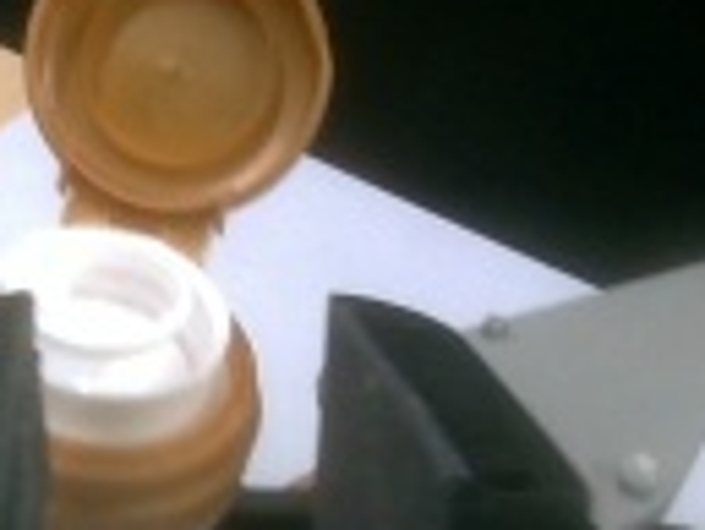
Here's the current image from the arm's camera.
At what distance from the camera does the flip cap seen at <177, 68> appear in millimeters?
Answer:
Somewhere near 157 mm.
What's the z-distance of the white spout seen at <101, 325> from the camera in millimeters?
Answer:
It's roughly 130 mm from the lens.
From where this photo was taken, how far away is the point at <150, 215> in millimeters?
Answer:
Roughly 154 mm from the viewpoint.
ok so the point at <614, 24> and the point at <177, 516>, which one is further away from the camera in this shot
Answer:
the point at <614, 24>
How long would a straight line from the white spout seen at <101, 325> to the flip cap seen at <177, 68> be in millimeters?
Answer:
~43 mm
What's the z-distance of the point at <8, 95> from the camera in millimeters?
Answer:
607 mm, roughly.
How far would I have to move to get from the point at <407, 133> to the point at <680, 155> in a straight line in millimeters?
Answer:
Roughly 215 mm.
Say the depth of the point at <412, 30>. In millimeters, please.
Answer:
The depth is 1015 mm.
